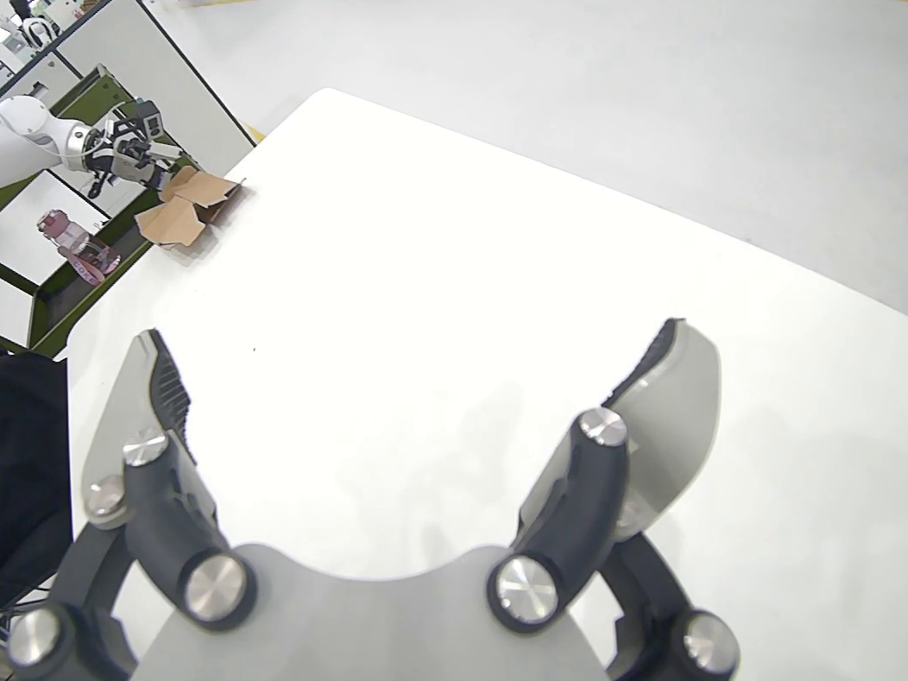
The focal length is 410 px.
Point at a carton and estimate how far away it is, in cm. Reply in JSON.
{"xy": [185, 211], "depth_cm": 59.5}
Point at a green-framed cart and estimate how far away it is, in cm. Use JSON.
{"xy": [69, 271], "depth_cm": 100.7}
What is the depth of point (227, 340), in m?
0.45
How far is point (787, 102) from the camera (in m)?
1.01
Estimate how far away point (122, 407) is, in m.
0.09
